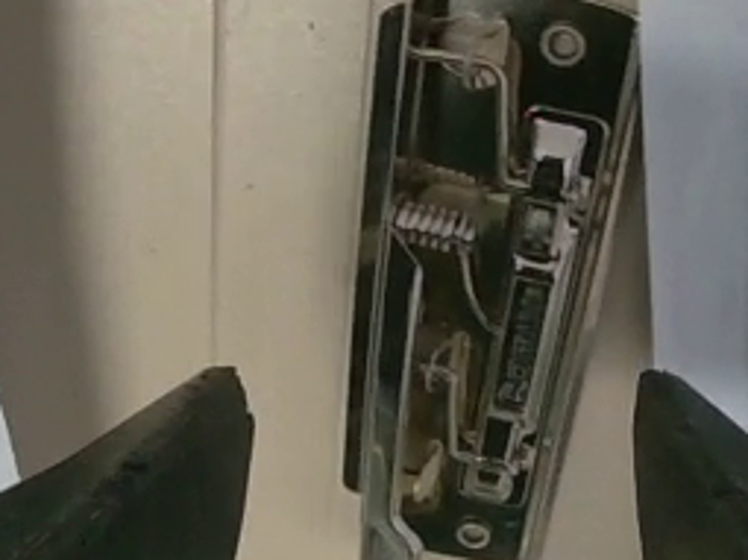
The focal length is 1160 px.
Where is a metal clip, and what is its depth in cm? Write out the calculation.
Location: (485, 297)
Edges: (356, 281), (595, 305)
Apparent size = sqrt((595 - 356)^2 + (305 - 281)^2) = 240 px
Physical size ≈ 3.5 cm
Distance = focal length * physical size / apparent size = 1160 * 3.5 / 240 = 16.9 cm
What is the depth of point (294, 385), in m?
0.18
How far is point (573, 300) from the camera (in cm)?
16.7
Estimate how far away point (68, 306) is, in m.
0.18
